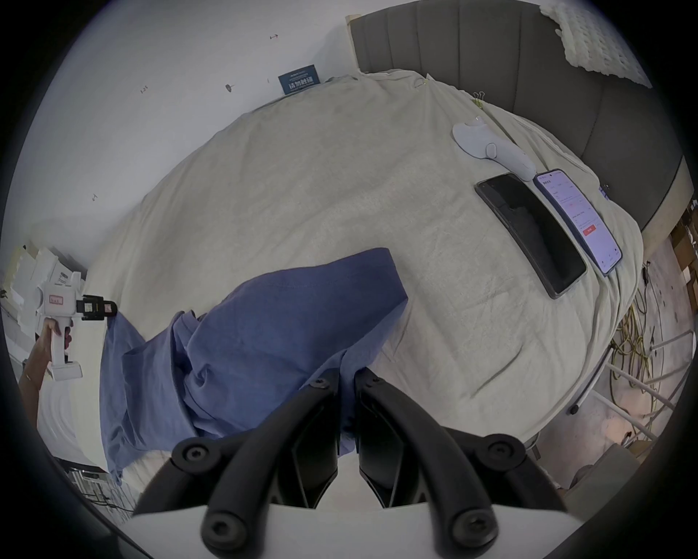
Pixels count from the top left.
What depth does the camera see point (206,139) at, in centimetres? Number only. 68.6
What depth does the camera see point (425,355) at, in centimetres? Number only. 14.9
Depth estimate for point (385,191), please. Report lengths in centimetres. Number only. 21.9
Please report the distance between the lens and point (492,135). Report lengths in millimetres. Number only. 195
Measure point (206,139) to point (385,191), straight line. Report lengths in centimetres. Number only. 104.2
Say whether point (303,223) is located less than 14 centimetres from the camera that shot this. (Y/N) N
